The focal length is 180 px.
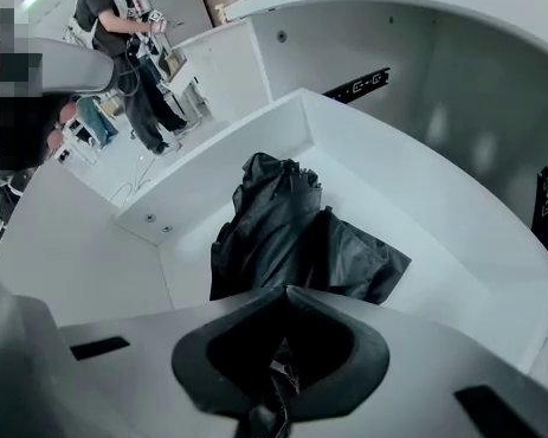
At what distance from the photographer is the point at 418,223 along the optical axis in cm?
15.7

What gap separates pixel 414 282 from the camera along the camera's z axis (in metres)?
0.138

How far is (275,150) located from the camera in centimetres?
24.0

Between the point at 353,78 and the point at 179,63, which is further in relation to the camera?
the point at 179,63

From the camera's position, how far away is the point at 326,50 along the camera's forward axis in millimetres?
187

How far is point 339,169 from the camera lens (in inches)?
8.71

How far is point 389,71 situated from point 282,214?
0.410 meters

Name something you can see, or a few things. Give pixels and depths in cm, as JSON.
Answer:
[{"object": "drawer floor", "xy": [426, 283], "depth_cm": 13.3}, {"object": "umbrella", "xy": [276, 233], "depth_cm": 13.1}]

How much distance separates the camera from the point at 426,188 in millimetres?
125

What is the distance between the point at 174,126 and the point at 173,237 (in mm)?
1694

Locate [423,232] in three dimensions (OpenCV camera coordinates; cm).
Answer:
(15.6, 1.8, 15.4)

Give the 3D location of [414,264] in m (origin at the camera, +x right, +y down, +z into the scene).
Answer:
(0.136, 0.048, 0.144)

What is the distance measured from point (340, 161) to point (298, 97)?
0.334ft

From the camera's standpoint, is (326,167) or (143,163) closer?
(326,167)

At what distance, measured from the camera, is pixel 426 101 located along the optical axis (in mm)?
386

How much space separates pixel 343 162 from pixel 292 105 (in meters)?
0.101

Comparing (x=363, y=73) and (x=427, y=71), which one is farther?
(x=427, y=71)

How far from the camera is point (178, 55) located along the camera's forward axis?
42.85 inches
